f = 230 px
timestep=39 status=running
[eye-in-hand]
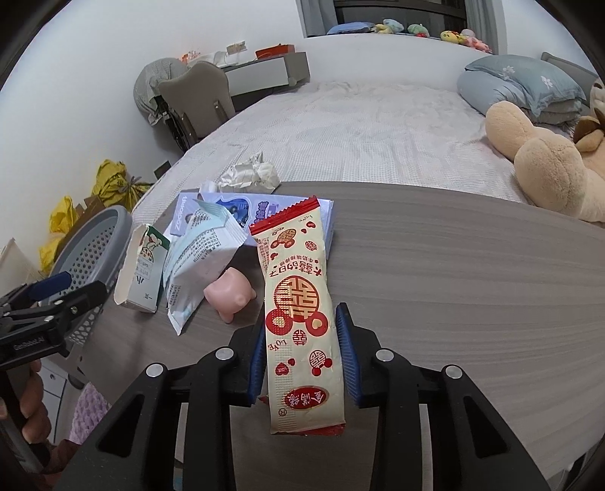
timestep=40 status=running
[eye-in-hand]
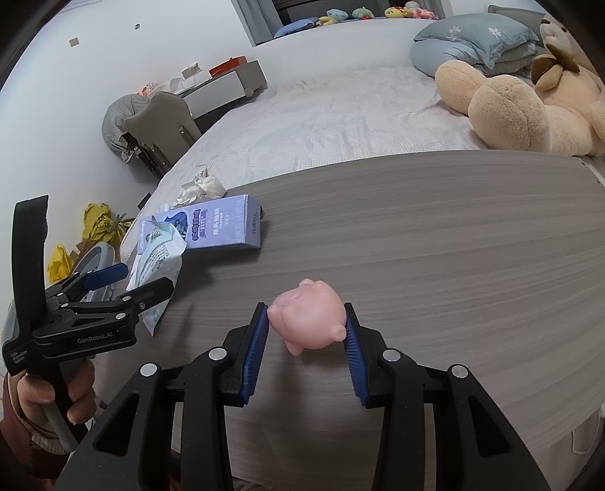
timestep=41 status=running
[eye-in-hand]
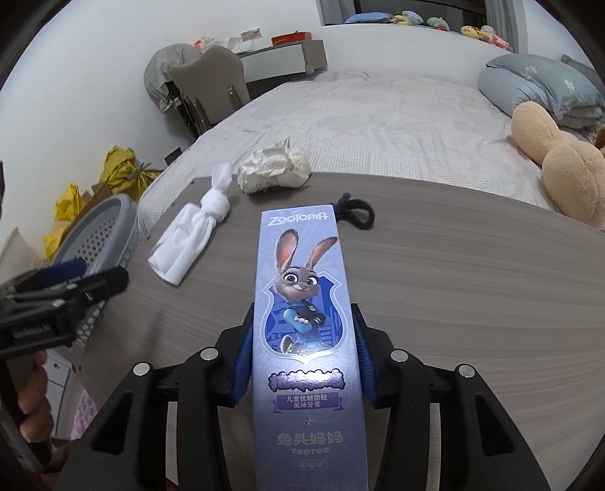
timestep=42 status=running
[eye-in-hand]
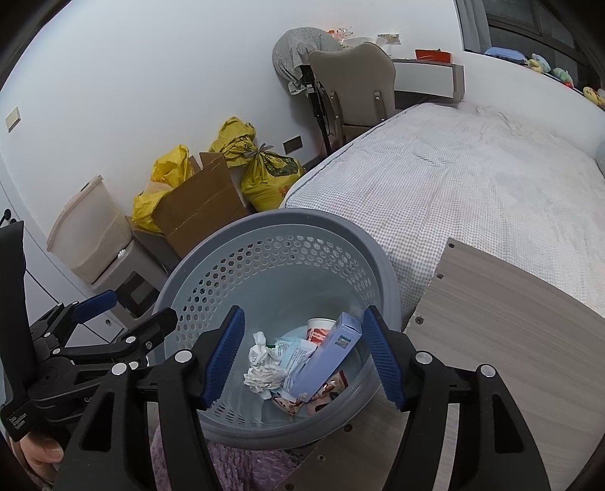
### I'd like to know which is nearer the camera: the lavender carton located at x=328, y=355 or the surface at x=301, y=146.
the lavender carton located at x=328, y=355

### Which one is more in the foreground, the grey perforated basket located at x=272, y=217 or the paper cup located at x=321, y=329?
the grey perforated basket

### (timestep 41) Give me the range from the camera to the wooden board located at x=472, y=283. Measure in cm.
13.5 cm

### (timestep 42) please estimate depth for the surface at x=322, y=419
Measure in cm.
12.7 cm

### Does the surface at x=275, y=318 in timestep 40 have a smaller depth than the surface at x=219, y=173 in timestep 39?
yep

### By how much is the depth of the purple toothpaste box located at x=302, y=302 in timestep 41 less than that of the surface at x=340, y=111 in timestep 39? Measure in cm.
66.2 cm

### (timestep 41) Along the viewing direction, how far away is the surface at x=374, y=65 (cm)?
110.3 cm

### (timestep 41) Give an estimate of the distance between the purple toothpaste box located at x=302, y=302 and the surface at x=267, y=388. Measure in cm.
4.1 cm

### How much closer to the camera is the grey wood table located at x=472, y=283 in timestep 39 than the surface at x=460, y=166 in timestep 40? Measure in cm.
4.7 cm

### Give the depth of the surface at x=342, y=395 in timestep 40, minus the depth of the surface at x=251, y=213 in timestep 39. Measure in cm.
-6.4 cm

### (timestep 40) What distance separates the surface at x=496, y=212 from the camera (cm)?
15.4 cm

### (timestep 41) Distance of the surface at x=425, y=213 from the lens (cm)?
18.3 cm

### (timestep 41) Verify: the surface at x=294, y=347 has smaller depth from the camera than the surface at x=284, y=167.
yep

